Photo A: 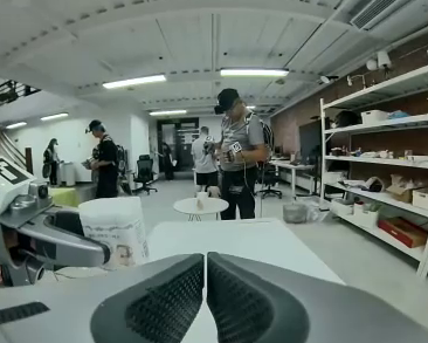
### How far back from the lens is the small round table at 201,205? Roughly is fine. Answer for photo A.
Estimated at 1.6 m.

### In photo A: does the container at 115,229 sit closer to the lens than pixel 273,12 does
yes

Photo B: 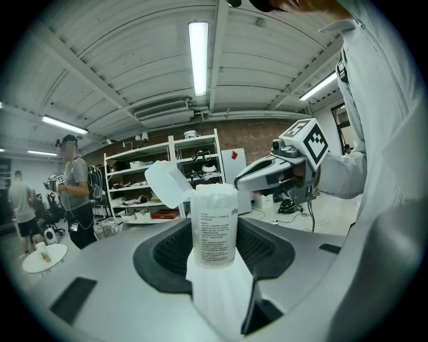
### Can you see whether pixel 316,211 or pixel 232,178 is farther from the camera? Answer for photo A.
Looks like pixel 316,211.

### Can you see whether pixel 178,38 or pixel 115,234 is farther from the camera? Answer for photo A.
Pixel 178,38 is farther.

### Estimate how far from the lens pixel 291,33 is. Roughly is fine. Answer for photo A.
2.3 m or so.

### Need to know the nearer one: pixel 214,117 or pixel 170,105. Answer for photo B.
Pixel 170,105.

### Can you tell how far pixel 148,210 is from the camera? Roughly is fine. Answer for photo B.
That's 2.2 m.

